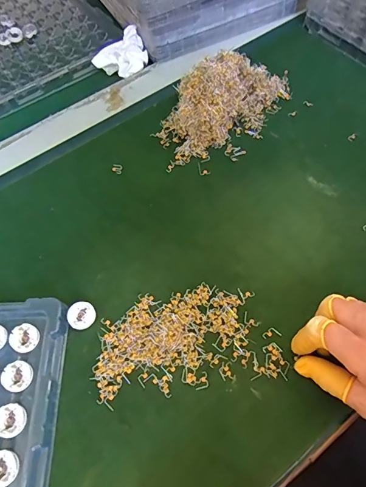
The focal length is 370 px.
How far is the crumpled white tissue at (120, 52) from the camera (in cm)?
49.0
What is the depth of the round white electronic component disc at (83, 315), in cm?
32.1
